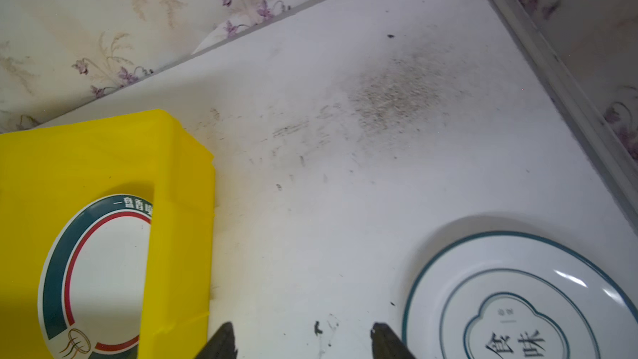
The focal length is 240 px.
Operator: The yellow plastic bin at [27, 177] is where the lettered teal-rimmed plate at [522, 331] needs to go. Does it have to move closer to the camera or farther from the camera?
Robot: farther
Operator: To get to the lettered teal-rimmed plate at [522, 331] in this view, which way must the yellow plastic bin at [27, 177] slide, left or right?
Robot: right
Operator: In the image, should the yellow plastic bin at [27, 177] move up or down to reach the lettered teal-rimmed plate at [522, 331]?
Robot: down
